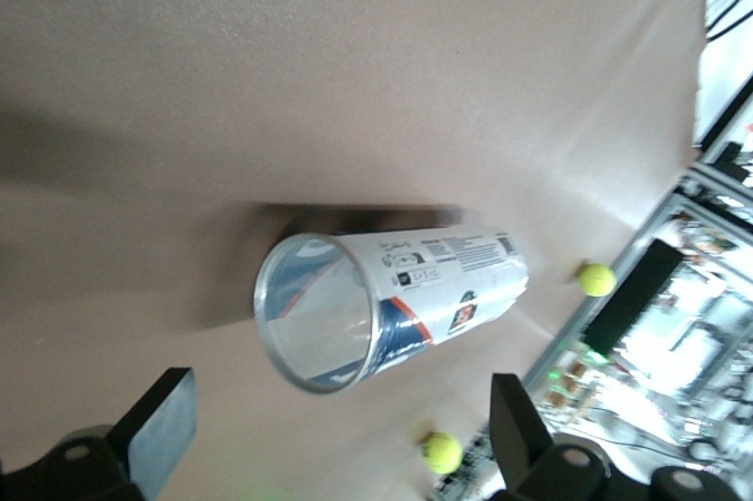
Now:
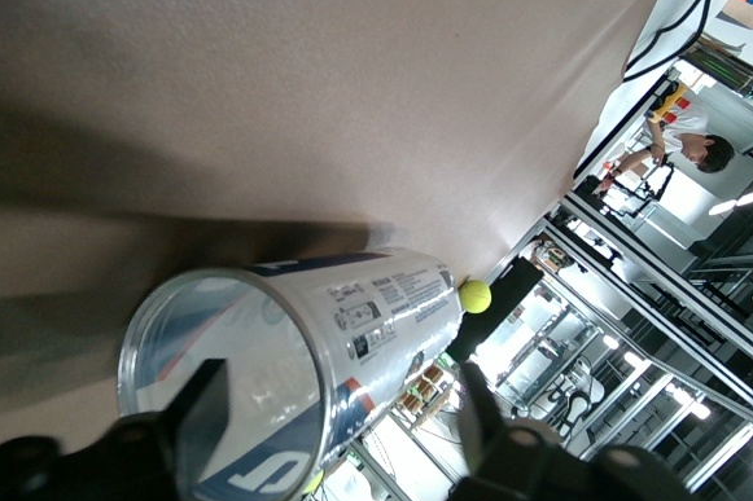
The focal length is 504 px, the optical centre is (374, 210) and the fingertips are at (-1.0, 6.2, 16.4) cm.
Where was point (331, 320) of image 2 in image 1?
[379, 261]
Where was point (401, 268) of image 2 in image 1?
[454, 234]
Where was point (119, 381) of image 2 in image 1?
[255, 313]
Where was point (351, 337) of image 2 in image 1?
[395, 272]
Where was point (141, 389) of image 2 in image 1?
[270, 321]
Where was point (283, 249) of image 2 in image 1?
[361, 224]
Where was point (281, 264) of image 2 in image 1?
[353, 231]
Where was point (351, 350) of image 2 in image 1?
[395, 280]
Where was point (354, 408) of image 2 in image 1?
[408, 330]
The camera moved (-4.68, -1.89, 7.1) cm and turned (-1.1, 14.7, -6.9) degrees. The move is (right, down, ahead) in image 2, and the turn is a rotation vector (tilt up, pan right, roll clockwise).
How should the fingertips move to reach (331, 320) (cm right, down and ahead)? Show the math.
Match in image 1: (379, 261)
Lens distortion: small
Corrected for the turn = (379, 261) rotated by (1.1, -14.7, 6.9) degrees = (242, 245)
Parallax in x = 242 - 331 = -89 px
Pixels from centre = 242 - 374 = -132 px
Depth = (focal length * move right - pixels from centre * move ahead) / parallax = (504 * (-4.68) - (-132) * 7.1) / (-89) = (-2358.72 - (-937.2)) / (-89) = -1421.52 / (-89) = 16.0 cm
Right of the camera = (x - centre x) * depth / focal length = (331 - 374) * 16.0 / 504 = -1.4 cm
Down from the camera = (y - centre y) * depth / focal length = (320 - 210) * 16.0 / 504 = 3.5 cm
From the fingertips = (right, down, depth) - fingertips = (-1.4, 3.5, 16.0) - (-1.0, 6.2, 16.4) = (-0.4, -2.7, -0.4) cm
Between the fingers? no
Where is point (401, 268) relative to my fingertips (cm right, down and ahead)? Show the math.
Match in image 1: (454, 234)
Lens distortion: small
Corrected for the turn = (454, 234) rotated by (1.1, -14.7, 6.9) degrees = (321, 226)
Parallax in x = 321 - 401 = -80 px
Pixels from centre = 321 - 374 = -53 px
Depth = (focal length * move right - pixels from centre * move ahead) / parallax = (504 * (-4.68) - (-53) * 7.1) / (-80) = (-2358.72 - (-376.3)) / (-80) = -1982.42 / (-80) = 24.8 cm
Right of the camera = (x - centre x) * depth / focal length = (401 - 374) * 24.8 / 504 = 1.3 cm
Down from the camera = (y - centre y) * depth / focal length = (268 - 210) * 24.8 / 504 = 2.9 cm
From the fingertips = (right, down, depth) - fingertips = (1.3, 2.9, 24.8) - (-1.0, 6.2, 16.4) = (2.3, -3.3, 8.4) cm
Between the fingers? no
